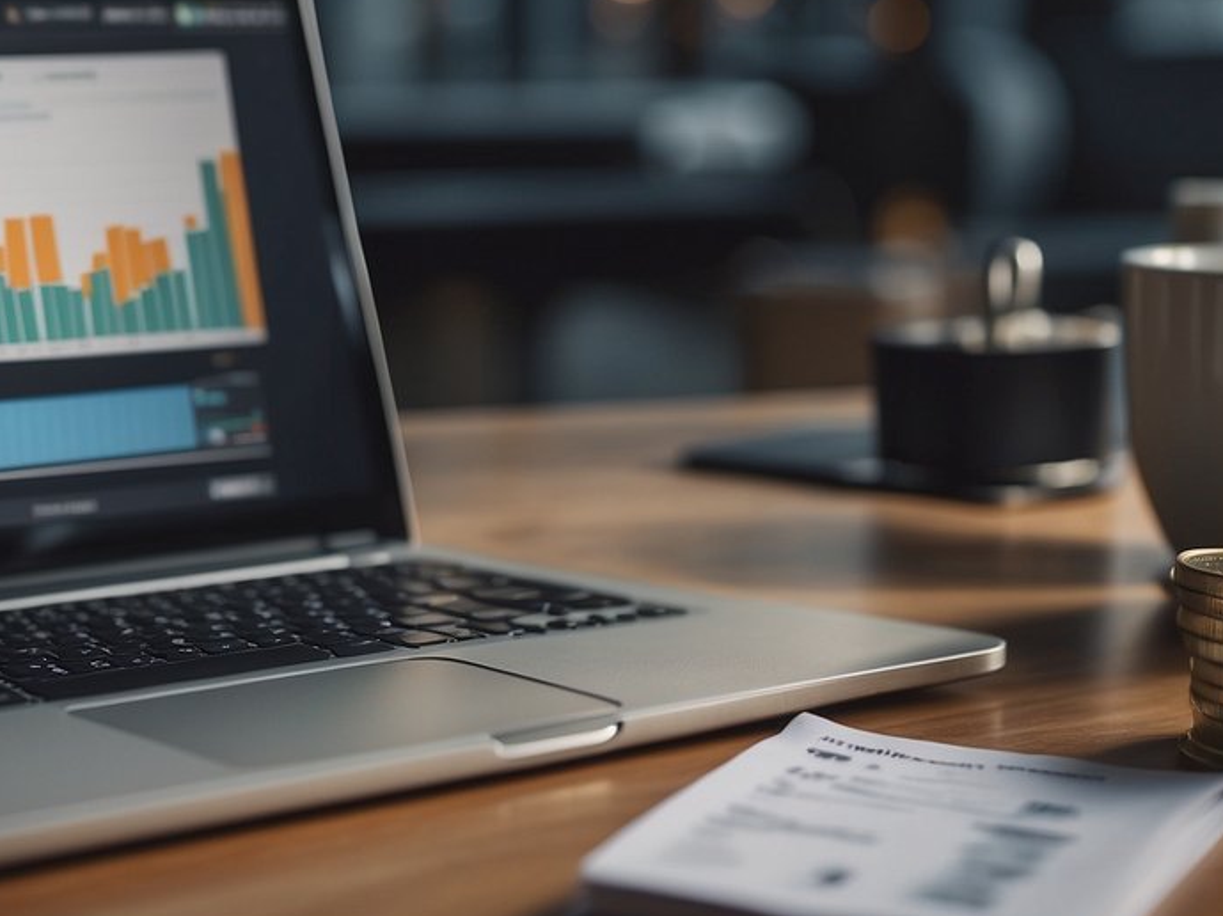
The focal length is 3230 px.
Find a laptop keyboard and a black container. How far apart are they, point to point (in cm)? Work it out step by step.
Laptop keyboard: pixel (86, 648), depth ≈ 73.9 cm
Black container: pixel (1000, 400), depth ≈ 100.8 cm
Difference across the image ≈ 26.6 cm
Depth difference = 100.8 - 73.9 = 26.9 cm
Distance = √(difference across the image² + depth difference²) = √(26.6² + 26.9²) = 37.8 cm
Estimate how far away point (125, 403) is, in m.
0.85
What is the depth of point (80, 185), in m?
0.86
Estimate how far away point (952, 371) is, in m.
1.01
